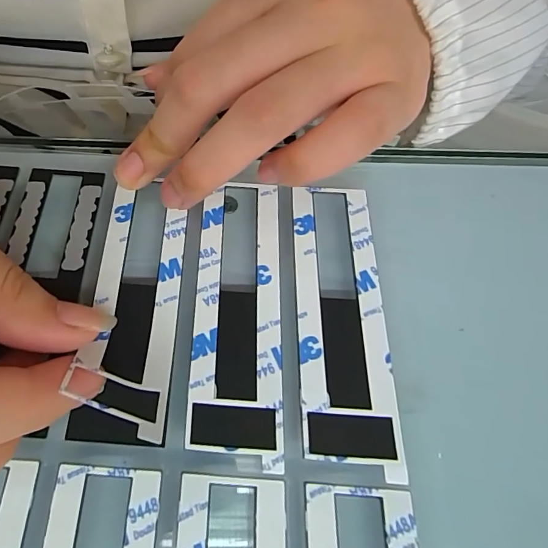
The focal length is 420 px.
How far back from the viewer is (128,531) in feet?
0.38

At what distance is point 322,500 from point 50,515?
0.231 ft

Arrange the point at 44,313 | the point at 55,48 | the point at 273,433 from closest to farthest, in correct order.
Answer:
1. the point at 44,313
2. the point at 273,433
3. the point at 55,48

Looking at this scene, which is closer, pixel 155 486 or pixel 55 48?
pixel 155 486

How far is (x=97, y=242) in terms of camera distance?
0.14m

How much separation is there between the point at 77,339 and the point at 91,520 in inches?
1.75

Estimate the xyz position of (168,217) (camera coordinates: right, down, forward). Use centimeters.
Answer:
(-3.9, -2.1, 14.4)

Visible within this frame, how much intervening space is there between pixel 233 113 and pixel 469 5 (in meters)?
0.10

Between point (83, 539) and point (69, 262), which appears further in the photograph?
point (69, 262)

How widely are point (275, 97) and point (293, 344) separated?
2.95 inches

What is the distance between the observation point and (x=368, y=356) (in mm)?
141

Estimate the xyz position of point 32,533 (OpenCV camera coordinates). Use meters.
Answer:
(-0.063, 0.064, 0.111)

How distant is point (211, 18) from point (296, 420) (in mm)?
129

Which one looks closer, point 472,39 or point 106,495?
point 106,495

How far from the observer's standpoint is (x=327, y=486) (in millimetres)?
127

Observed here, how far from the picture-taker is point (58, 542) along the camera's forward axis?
0.11m

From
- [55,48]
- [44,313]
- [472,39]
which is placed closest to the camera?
[44,313]

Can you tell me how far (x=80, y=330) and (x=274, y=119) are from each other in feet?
0.26

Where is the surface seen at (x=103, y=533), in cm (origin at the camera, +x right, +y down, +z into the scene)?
(-4.5, 6.4, 11.4)

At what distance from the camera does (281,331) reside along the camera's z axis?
0.14 m

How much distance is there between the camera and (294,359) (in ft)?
0.45

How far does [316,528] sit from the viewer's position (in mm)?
124

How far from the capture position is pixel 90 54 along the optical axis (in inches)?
7.42
